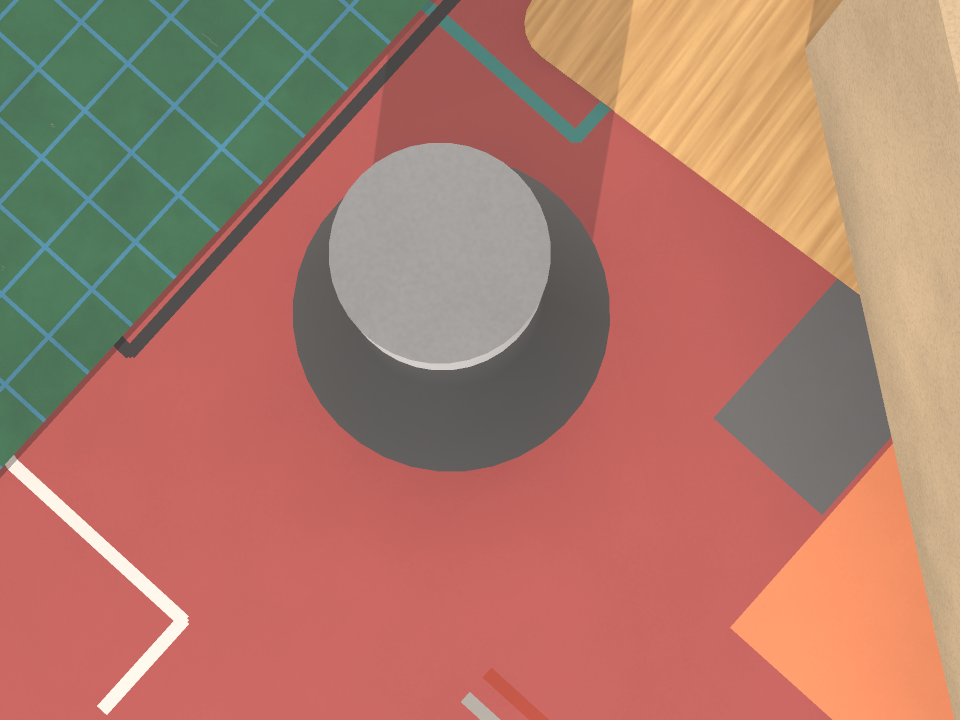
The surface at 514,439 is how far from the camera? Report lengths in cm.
about 31.4 centimetres
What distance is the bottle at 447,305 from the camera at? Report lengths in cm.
about 23.1 centimetres
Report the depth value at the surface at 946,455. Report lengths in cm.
about 41.0 centimetres
